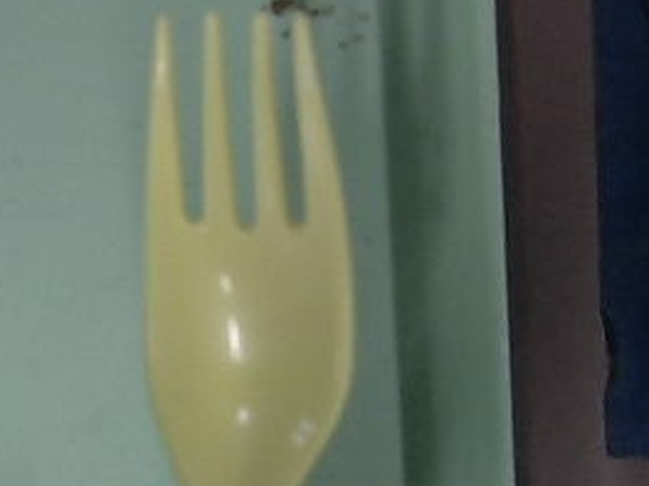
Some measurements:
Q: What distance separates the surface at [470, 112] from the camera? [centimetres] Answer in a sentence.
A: The depth is 17.5 centimeters.
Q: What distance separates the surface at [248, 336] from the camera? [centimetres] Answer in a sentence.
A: The depth is 14.8 centimeters.
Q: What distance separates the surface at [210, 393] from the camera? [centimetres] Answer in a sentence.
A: The depth is 14.6 centimeters.
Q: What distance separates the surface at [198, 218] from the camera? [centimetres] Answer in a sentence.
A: The depth is 15.4 centimeters.
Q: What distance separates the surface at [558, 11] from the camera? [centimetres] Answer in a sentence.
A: The depth is 17.7 centimeters.
